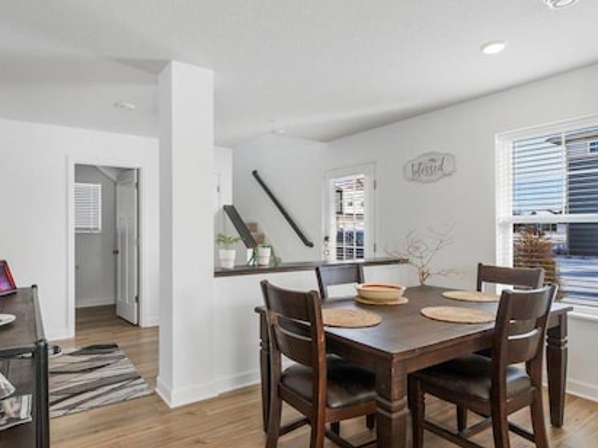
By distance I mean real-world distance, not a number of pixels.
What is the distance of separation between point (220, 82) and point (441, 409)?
283 cm

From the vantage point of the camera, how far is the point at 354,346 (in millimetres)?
1749

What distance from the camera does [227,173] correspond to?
5688 mm

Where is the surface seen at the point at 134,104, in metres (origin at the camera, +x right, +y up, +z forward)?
(-1.49, 1.08, 3.60)

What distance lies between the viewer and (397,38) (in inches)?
97.0

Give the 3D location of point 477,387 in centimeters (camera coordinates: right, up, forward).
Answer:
(81, -75, 190)

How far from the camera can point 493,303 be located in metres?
2.54

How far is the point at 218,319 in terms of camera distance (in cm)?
300

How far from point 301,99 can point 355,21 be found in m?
1.35

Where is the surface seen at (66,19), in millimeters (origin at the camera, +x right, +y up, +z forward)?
(-1259, 1102, 2141)

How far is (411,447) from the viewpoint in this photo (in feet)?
7.38

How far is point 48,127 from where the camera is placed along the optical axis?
4.27 meters

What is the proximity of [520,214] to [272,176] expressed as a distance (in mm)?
3564

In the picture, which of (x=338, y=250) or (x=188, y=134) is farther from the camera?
(x=338, y=250)

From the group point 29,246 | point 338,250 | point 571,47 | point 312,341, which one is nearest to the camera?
point 312,341

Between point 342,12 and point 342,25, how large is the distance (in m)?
0.14

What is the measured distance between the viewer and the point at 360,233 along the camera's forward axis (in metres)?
4.88

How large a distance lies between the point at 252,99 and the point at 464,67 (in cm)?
170

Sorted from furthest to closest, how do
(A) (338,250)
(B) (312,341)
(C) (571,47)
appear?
(A) (338,250) → (C) (571,47) → (B) (312,341)

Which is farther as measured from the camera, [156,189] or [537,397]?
[156,189]

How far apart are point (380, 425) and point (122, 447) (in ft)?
4.83

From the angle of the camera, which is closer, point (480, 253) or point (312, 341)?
point (312, 341)

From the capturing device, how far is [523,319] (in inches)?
71.7
